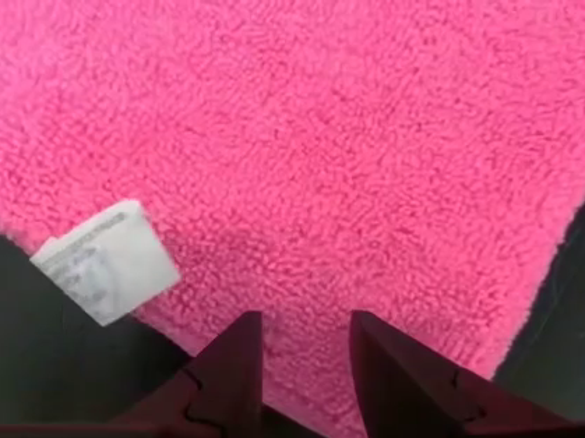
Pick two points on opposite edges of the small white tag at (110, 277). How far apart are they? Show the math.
Actual size ~ 2.5 cm
Edge pixels: (80, 224), (130, 310)
Size in pixels = sqrt((130 - 80)**2 + (310 - 224)**2) = 99 px
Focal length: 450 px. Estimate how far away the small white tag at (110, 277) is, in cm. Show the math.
Distance = focal length * actual size / size in pixels = 450 * 2.5 / 99 = 11.4 cm
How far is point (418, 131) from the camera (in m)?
0.125
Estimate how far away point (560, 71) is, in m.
0.131
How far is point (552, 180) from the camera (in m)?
0.129
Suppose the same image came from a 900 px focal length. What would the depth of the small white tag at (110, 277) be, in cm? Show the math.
Distance = focal length * actual size / size in pixels = 900 * 2.5 / 99 = 22.7 cm
